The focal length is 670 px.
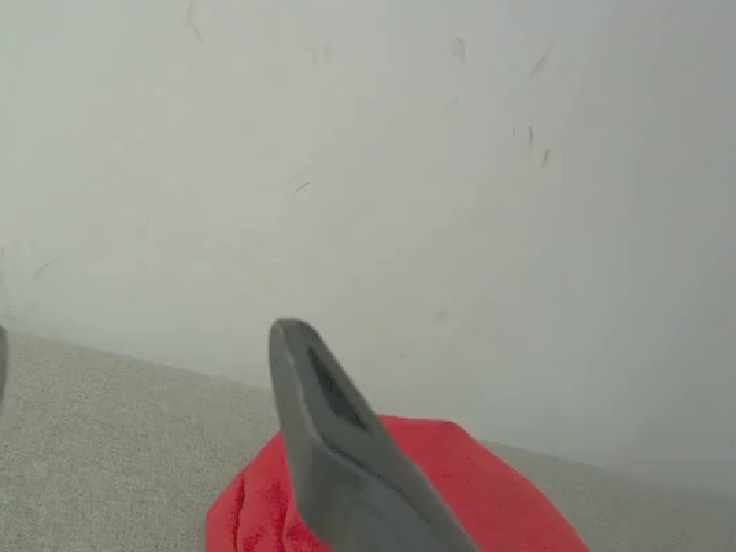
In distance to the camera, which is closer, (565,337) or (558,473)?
(558,473)

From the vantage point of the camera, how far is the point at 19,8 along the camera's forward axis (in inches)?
17.34

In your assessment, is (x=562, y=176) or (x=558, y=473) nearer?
(x=558, y=473)

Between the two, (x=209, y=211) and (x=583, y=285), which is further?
(x=583, y=285)

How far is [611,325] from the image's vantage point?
0.651 meters

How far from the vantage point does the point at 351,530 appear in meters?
0.077

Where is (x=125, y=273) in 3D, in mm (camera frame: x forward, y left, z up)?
(541, 200, 0)

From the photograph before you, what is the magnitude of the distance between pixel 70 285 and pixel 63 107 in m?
0.153

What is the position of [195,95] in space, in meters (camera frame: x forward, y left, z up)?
(0.495, 0.127, 0.137)

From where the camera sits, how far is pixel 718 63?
22.71 inches

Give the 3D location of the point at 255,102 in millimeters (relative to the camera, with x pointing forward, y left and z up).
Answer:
(507, 83, 131)

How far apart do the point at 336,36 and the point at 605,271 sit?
0.297 m

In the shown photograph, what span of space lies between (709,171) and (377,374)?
303 millimetres

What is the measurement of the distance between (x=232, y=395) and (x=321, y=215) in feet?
0.582

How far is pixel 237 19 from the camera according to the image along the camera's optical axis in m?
0.481

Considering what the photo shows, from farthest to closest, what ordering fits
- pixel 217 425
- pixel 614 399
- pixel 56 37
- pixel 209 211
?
pixel 614 399, pixel 209 211, pixel 56 37, pixel 217 425

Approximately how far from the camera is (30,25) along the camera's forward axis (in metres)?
0.447

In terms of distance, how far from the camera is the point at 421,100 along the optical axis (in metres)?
0.535

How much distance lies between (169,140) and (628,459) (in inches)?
20.05

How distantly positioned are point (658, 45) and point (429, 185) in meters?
0.188

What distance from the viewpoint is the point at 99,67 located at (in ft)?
1.542

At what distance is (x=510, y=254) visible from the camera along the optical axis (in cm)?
60.3

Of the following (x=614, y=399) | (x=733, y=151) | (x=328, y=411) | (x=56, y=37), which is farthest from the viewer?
(x=614, y=399)
